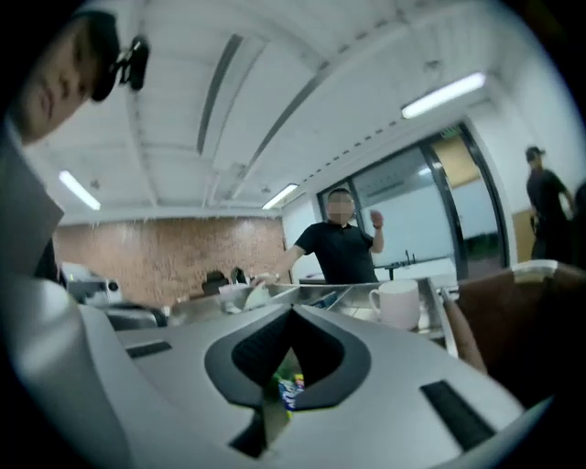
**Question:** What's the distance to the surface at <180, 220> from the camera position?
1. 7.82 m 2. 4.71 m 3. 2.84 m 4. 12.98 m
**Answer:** 3

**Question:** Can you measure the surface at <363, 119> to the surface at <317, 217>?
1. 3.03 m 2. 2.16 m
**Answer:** 2

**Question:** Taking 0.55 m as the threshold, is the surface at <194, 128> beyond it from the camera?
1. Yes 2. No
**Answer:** 1

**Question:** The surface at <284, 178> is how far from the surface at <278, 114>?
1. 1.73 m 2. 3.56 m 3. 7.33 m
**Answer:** 1

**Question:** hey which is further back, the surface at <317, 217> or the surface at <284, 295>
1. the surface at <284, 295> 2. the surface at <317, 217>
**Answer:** 2

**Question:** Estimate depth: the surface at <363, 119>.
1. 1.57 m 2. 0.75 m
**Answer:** 1

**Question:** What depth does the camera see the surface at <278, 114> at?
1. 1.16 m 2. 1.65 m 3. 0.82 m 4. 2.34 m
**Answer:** 1

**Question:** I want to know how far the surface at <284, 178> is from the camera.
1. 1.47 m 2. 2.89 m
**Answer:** 2

